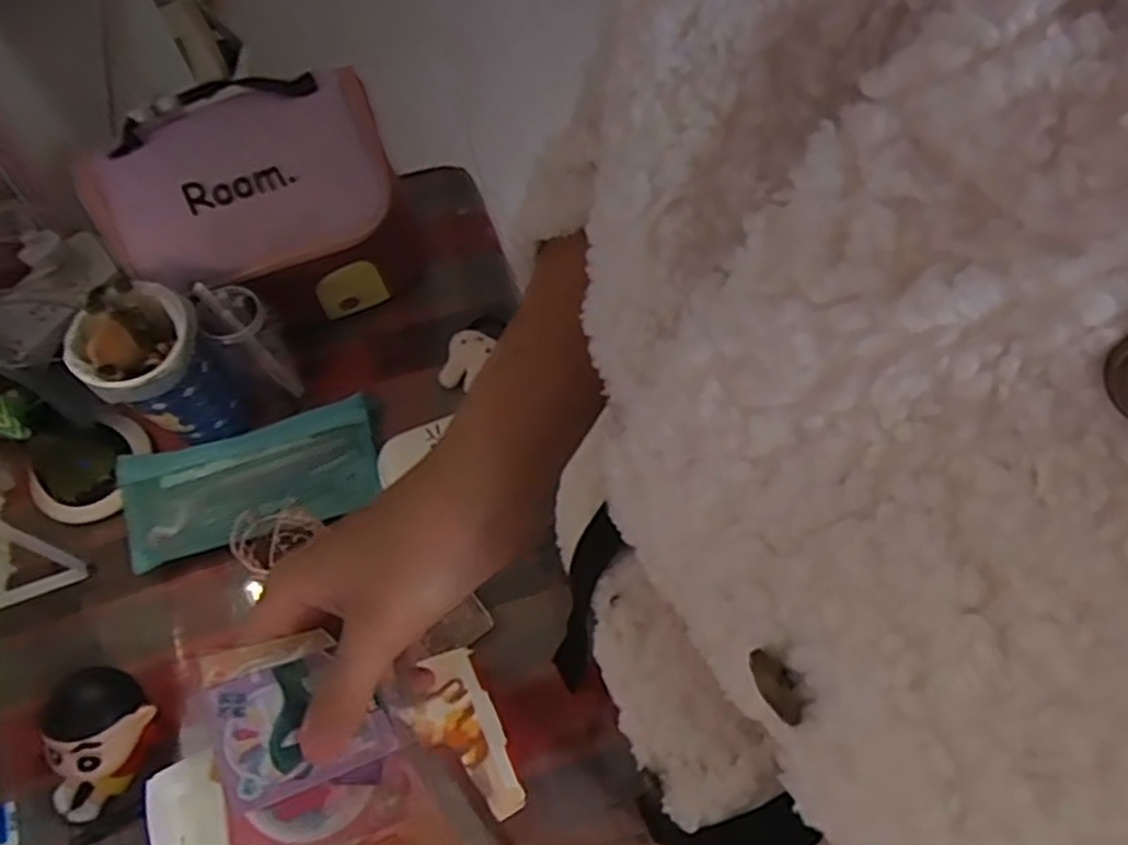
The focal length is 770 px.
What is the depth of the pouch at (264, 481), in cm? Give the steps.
Edges: (124, 518), (377, 449)
Real span ~ 22.0 cm
Span in the image = sqrt((377 - 124)**2 + (518 - 449)**2) = 262 px
Depth = focal length * real span / span in the image = 770 * 22.0 / 262 = 64.7 cm
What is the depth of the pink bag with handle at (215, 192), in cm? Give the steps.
Edges: (94, 224), (380, 137)
Real span ~ 24.2 cm
Span in the image = sqrt((380 - 94)**2 + (224 - 137)**2) = 299 px
Depth = focal length * real span / span in the image = 770 * 24.2 / 299 = 62.3 cm
